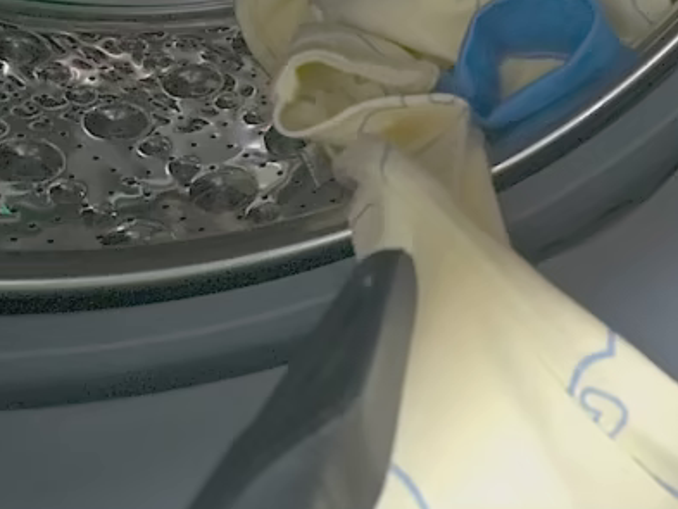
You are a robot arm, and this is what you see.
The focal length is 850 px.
### Estimate how far from the lens point [221, 330] is.
Options: 0.033m | 0.062m | 0.114m | 0.210m
0.210m

### Distance of point [161, 271] from the lens?
Options: 0.378m | 0.646m | 0.221m
0.221m

### Which one is farther, camera-wise: point [9, 456] or point [59, 309]?
Options: point [59, 309] | point [9, 456]
point [59, 309]

### What's the depth of point [613, 192] in this frame?
Options: 0.196m | 0.110m
0.196m

### Could you check if point [609, 109] is closer to the camera than 0.1m?
Options: Yes | No
No

### What depth would a depth sensor at the camera report for point [661, 211]?
Options: 0.183m | 0.105m
0.183m

### what is distance between point [221, 330] and point [609, 109]
Options: 0.227m | 0.487m | 0.050m | 0.106m
0.106m

### How far from point [661, 211] is point [613, 192]?
0.016m

